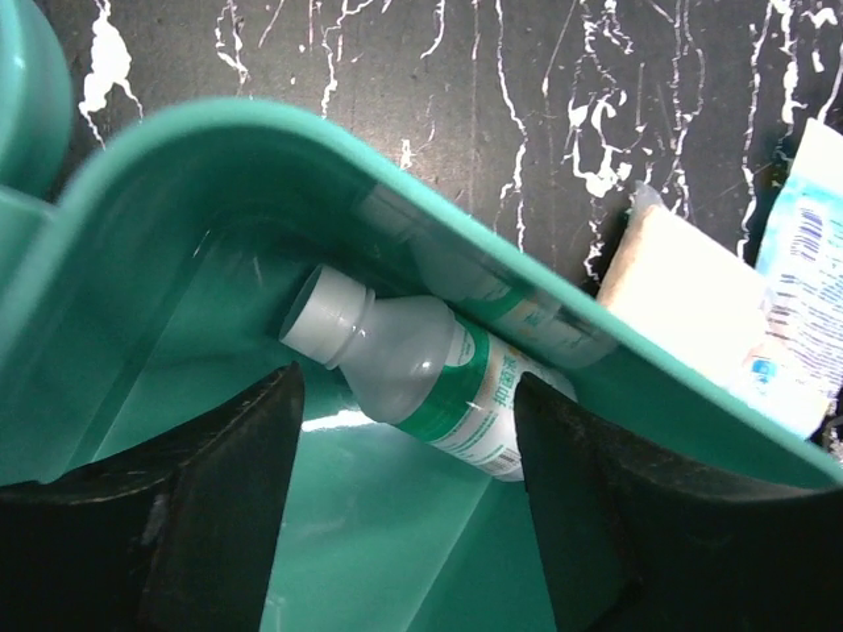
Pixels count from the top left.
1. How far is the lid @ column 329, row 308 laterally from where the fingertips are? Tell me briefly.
About 2.3 cm left.
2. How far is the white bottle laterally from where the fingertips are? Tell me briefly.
About 0.6 cm right.
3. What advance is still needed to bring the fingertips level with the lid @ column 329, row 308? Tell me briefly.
Still 1.9 cm.
